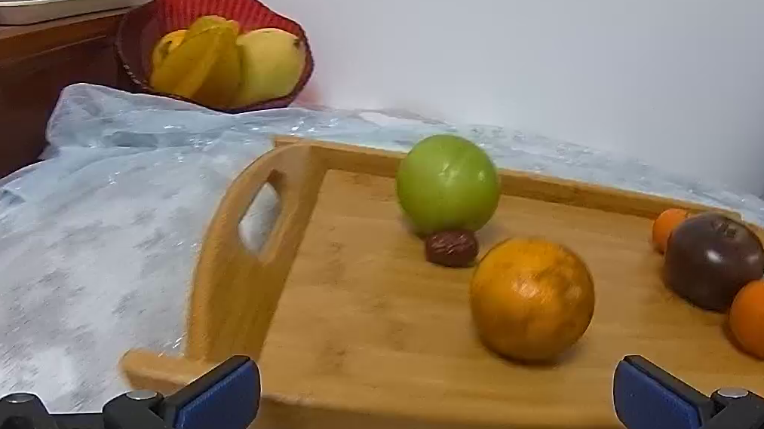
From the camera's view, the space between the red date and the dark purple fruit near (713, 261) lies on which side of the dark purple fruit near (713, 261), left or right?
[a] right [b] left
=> [b]
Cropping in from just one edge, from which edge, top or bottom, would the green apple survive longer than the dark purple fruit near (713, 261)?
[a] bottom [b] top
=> [a]
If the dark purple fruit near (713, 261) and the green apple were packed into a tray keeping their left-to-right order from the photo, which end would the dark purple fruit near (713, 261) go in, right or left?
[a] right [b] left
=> [a]
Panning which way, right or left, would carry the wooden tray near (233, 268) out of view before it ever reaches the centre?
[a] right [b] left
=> [a]
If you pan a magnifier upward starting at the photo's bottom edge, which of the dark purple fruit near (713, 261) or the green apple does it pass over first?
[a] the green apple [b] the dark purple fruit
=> [b]
